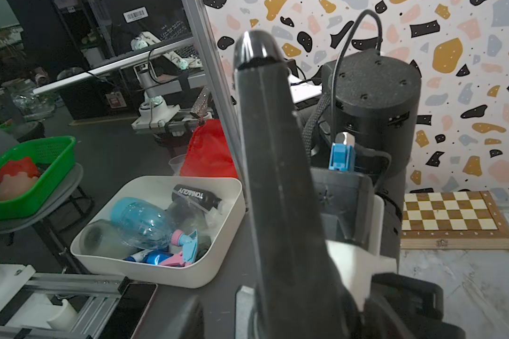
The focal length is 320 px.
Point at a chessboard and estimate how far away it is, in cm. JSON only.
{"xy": [458, 219], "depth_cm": 62.8}
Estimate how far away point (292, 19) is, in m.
0.640
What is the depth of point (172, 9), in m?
0.766
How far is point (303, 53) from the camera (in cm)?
66.9
